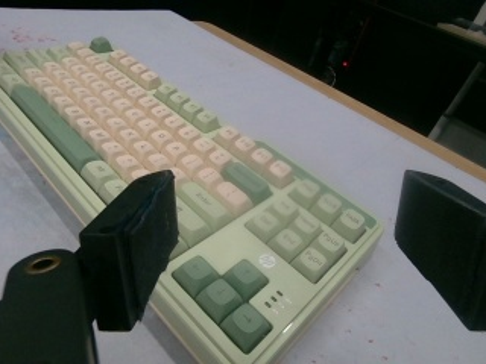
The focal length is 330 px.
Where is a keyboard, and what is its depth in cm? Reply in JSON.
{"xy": [278, 238], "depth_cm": 20.3}
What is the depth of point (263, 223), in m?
0.21
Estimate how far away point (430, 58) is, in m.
1.58
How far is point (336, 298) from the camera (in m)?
0.22
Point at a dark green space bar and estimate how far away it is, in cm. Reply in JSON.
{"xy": [56, 131], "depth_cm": 23.9}
